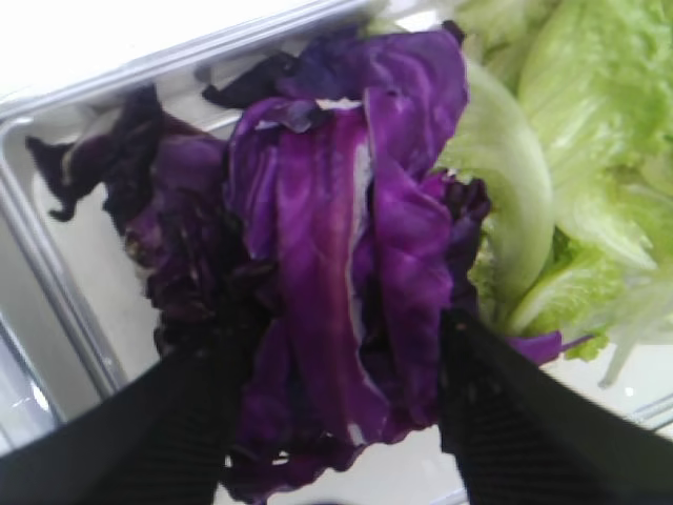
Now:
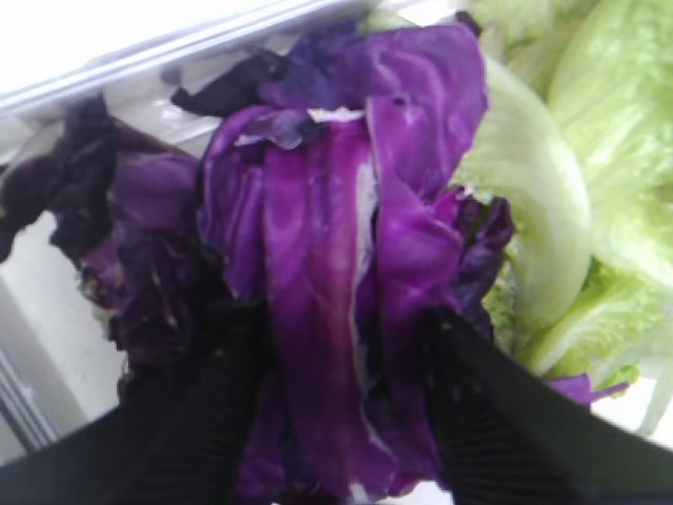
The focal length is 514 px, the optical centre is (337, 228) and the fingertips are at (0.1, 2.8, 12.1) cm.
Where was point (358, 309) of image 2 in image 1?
[354, 267]
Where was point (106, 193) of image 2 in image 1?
[150, 167]
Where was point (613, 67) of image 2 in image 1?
[568, 66]
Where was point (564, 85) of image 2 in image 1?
[529, 81]
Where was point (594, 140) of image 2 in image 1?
[557, 128]
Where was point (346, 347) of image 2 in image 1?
[343, 298]
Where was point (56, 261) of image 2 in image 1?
[105, 227]
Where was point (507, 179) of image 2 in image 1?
[484, 162]
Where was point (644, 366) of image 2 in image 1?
[611, 333]
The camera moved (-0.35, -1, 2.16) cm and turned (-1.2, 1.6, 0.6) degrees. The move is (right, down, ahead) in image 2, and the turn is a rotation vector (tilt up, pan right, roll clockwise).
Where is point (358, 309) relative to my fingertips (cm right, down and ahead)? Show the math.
In image 1: (354, 267)
Lens distortion: small
Without the rotation = (354, 267) rotated by (1.2, -1.6, -0.6) degrees = (340, 256)
Shift in y = 256 - 309 = -53 px
Pixels from centre = 256 - 228 = 28 px
Depth = (focal length * move down - pixels from centre * move ahead) / shift = (514 * (-1) - 28 * 2.16) / (-53) = (-514 - 60.48) / (-53) = -574.48 / (-53) = 10.8 cm
Right of the camera = (x - centre x) * depth / focal length = (358 - 337) * 10.8 / 514 = 0.4 cm
Down from the camera = (y - centre y) * depth / focal length = (309 - 228) * 10.8 / 514 = 1.7 cm
From the fingertips = (right, down, depth) - fingertips = (0.4, 1.7, 10.8) - (0.1, 2.8, 12.1) = (0.3, -1.1, -1.3) cm
Is that point where the fingertips would close? maybe
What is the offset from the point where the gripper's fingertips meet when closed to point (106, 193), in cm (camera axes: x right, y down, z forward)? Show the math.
In image 1: (150, 167)
Lens distortion: small
Without the rotation = (150, 167) rotated by (1.2, -1.6, -0.6) degrees = (132, 157)
Shift in y = 157 - 193 = -36 px
Pixels from centre = 157 - 228 = -71 px
Depth = (focal length * move down - pixels from centre * move ahead) / shift = (514 * (-1) - (-71) * 2.16) / (-36) = (-514 - (-153.36)) / (-36) = -360.64 / (-36) = 10.0 cm
Right of the camera = (x - centre x) * depth / focal length = (106 - 337) * 10.0 / 514 = -4.5 cm
Down from the camera = (y - centre y) * depth / focal length = (193 - 228) * 10.0 / 514 = -0.7 cm
From the fingertips = (right, down, depth) - fingertips = (-4.5, -0.7, 10.0) - (0.1, 2.8, 12.1) = (-4.6, -3.5, -2.1) cm
Is that point where the fingertips would close? no
